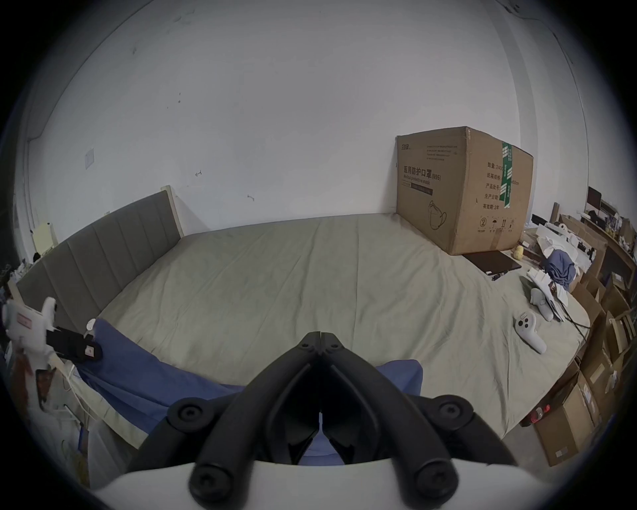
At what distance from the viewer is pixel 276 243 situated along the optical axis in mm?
840

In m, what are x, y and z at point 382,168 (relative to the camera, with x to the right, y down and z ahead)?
(0.400, -0.537, 1.047)

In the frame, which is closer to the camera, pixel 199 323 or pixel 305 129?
pixel 199 323

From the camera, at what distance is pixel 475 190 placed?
0.509 metres

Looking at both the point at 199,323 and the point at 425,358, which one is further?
the point at 199,323

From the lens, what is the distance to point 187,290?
1.818 feet

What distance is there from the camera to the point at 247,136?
0.916 m

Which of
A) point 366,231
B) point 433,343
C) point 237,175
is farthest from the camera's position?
point 237,175

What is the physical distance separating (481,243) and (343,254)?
0.614 meters

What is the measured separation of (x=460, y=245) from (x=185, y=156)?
158.0cm

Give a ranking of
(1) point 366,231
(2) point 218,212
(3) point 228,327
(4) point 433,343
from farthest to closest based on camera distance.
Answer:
(2) point 218,212
(1) point 366,231
(3) point 228,327
(4) point 433,343

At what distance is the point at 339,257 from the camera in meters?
0.678

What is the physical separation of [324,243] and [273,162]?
24.11 inches

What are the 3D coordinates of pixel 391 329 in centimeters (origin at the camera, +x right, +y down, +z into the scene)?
(16.3, 16.3, 37.7)

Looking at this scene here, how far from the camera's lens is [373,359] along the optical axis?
0.319m

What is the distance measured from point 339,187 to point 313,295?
803 millimetres

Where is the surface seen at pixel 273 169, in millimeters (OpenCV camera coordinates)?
(-265, -506, 1025)

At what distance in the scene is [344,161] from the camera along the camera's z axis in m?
1.025

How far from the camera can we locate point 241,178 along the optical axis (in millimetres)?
1035

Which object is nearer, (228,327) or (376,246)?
(228,327)

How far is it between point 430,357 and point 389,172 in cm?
107.3

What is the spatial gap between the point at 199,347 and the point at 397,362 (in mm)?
421

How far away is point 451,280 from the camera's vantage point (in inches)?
19.62
